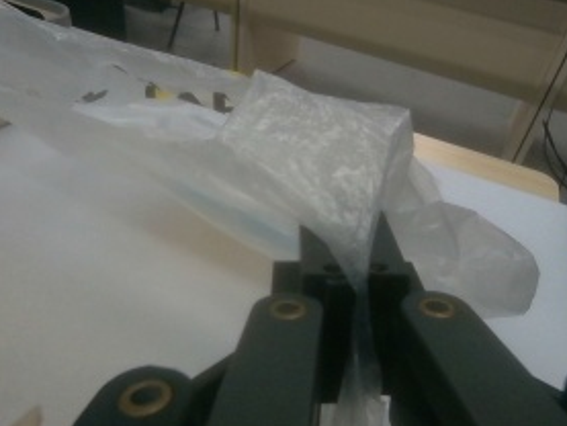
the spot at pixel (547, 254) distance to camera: 38.2 cm
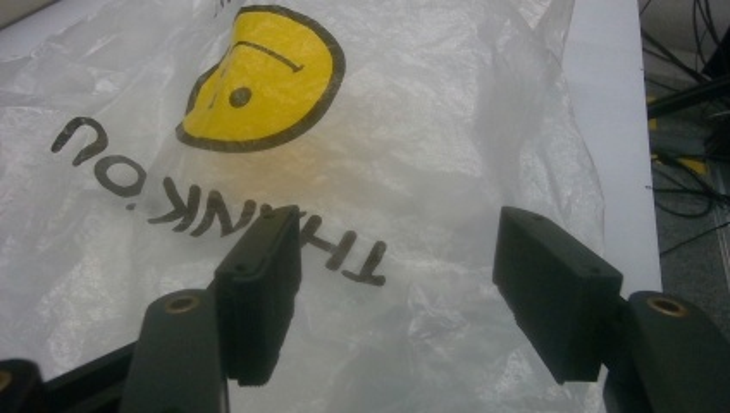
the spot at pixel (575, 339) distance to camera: 6.9 cm
